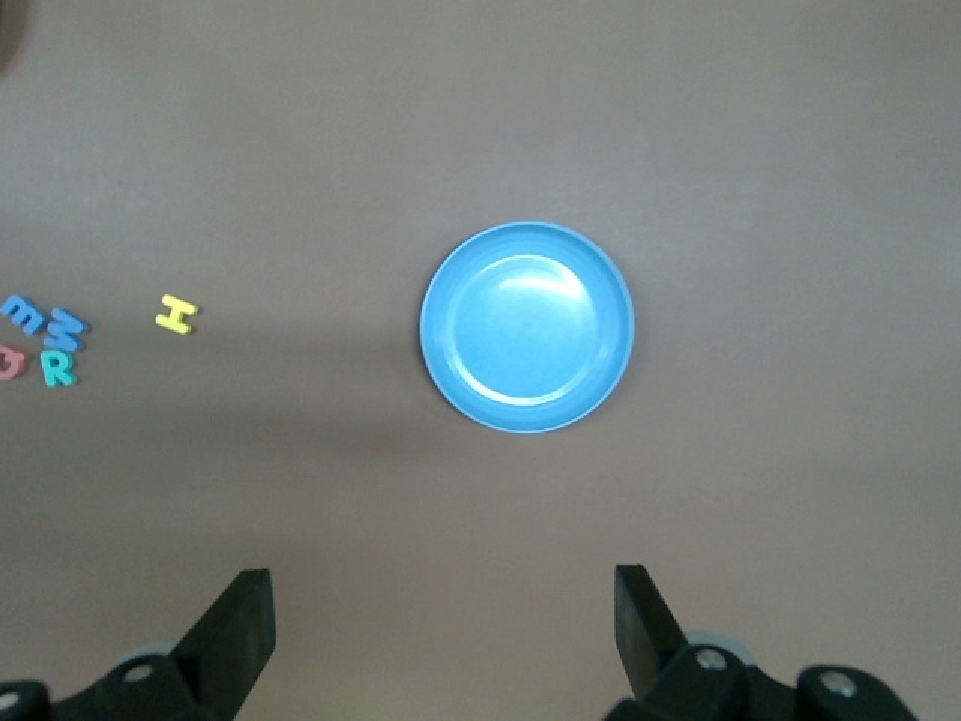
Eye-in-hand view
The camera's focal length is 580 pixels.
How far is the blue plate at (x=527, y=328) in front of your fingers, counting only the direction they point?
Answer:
Roughly 40.4 cm ahead of the tips.
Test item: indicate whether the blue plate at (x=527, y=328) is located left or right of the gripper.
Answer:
Right!
